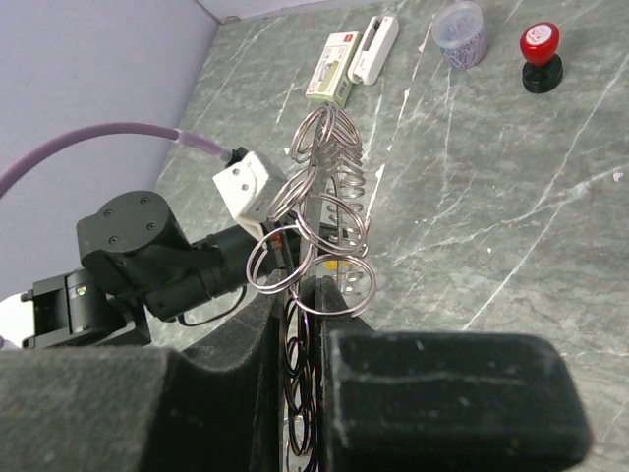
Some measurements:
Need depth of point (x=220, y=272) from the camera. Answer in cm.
34.0

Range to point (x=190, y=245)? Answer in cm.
31.4

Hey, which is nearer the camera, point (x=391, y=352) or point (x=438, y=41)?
point (x=391, y=352)

